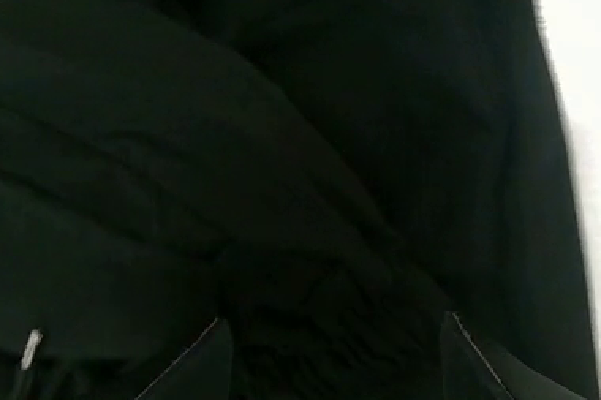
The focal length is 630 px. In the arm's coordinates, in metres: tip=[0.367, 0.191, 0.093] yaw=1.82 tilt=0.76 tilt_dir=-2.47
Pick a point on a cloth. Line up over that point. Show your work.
Cloth: pixel (325, 323)
Spot straight below the gripper: (376, 298)
Error right in the picture ≈ -0.014 m
Error up in the picture ≈ -0.008 m
Picture right, in the arm's axes = (cos(yaw), sin(yaw)) = (cos(1.82), sin(1.82)) = (-0.247, 0.969)
Picture up, in the arm's axes = (-sin(yaw), cos(yaw)) = (-0.969, -0.247)
Move = error right × picture right + error up × picture up = -0.014 × (-0.247, 0.969) + (-0.008) × (-0.969, -0.247) = (0.011, -0.012) m
Target = tip + move = (0.367, 0.191) + (0.011, -0.012) = (0.378, 0.179) m
Length of the move = √(0.011² + (-0.012)²) = 0.016 m
Already lined up (within 0.02 m)? 0.016 < 0.02, so yes
